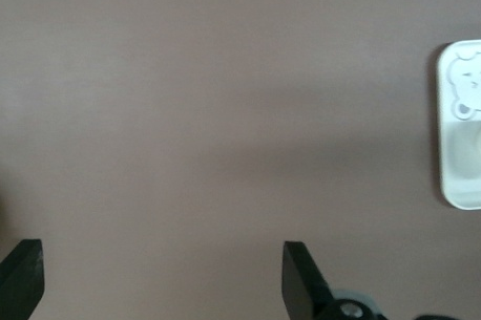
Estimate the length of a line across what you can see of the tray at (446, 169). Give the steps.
Real size ~ 22.3 cm
Edges: (478, 40), (478, 209)
Apparent size = 209 - 40 = 169 px
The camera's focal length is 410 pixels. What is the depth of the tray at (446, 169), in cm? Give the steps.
Distance from the camera = focal length * real size / apparent size = 410 * 22.3 / 169 = 54.1 cm
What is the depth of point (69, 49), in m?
0.53
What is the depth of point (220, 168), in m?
0.54
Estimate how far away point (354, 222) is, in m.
0.54
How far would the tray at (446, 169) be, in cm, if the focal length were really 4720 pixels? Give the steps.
Distance from the camera = focal length * real size / apparent size = 4720 * 22.3 / 169 = 622.8 cm
